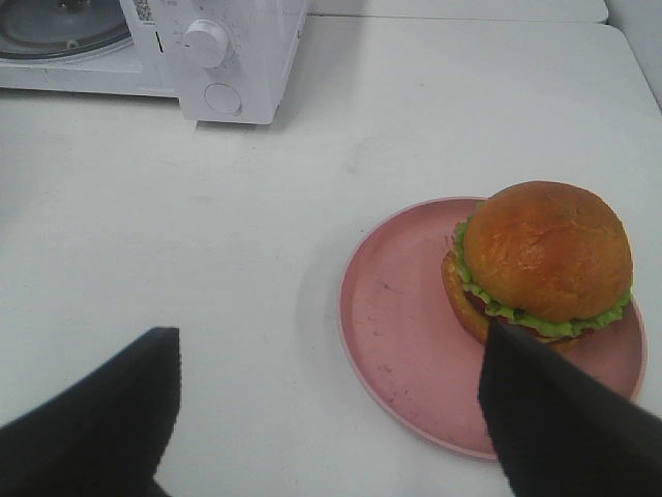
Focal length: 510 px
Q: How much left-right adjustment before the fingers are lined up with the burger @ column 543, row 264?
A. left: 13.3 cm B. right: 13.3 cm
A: B.
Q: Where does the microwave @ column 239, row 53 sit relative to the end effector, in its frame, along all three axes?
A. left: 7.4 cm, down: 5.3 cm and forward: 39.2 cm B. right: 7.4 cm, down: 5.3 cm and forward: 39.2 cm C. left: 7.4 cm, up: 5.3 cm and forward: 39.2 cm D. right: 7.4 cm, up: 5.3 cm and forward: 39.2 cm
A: C.
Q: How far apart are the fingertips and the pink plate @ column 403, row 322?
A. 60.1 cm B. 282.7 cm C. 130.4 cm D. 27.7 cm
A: D.
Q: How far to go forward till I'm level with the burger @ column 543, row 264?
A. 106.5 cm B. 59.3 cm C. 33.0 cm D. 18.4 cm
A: D.
